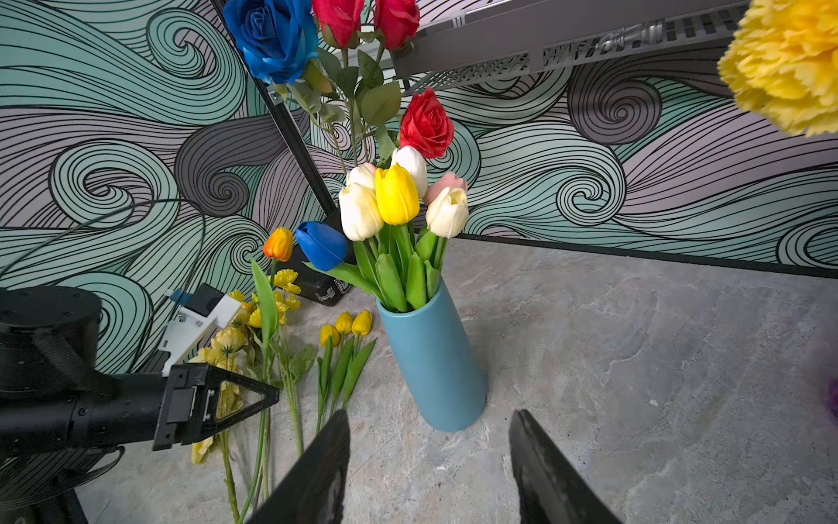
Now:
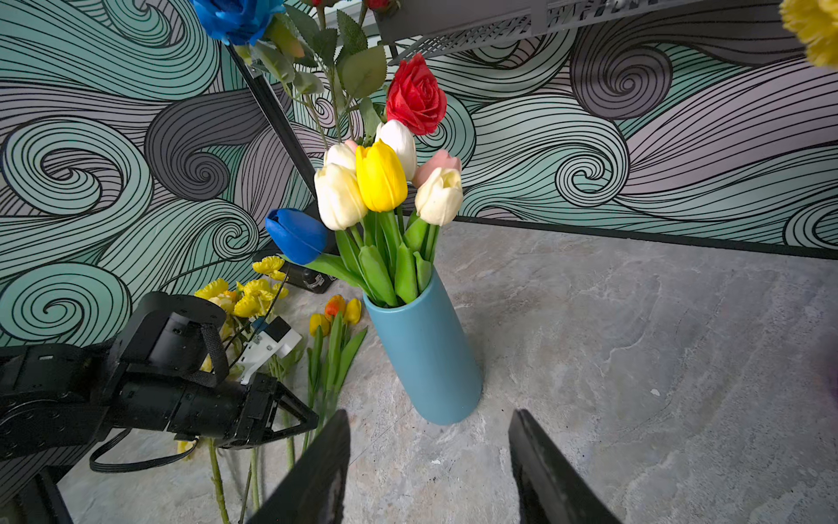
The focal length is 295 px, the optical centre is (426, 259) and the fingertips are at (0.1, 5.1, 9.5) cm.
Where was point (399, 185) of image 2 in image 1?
[412, 202]
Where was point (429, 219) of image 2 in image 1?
[438, 232]
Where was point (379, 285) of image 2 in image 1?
[392, 292]
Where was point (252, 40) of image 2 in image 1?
[290, 79]
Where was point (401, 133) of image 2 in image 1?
[414, 157]
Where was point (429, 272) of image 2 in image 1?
[437, 280]
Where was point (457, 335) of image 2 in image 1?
[462, 343]
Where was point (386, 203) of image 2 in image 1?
[401, 218]
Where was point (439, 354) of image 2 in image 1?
[445, 359]
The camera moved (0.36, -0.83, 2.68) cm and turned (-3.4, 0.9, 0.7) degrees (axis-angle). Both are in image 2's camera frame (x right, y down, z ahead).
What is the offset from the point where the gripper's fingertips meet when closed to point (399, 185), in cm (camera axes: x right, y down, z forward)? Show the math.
In image 1: (412, 202)
Lens distortion: small
With the camera's turn undone = (412, 202) rotated by (3.4, -0.9, -0.7) degrees = (406, 184)
Disparity in x = 406 - 399 = 7 px, too small to triangulate
Depth ≈ 20.4 cm
Right of the camera ≈ -1.9 cm
Down from the camera ≈ -4.8 cm
Offset = (right, down, depth) - fingertips = (-1.9, -4.8, 20.4) - (0.1, 5.1, 9.5) = (-2.0, -9.9, 10.9) cm
If I closed now, would that point be between the fingertips? no
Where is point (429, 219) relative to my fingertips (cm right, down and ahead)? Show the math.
In image 1: (438, 232)
Lens distortion: small
With the camera's turn undone = (438, 232) rotated by (3.4, -0.9, -0.7) degrees = (433, 214)
Disparity in y = 214 - 219 = -5 px, too small to triangulate
Depth ≈ 21.5 cm
Right of the camera ≈ 0.3 cm
Down from the camera ≈ -2.7 cm
Offset = (right, down, depth) - fingertips = (0.3, -2.7, 21.5) - (0.1, 5.1, 9.5) = (0.2, -7.8, 12.0) cm
If I closed now, would that point be between the fingertips? no
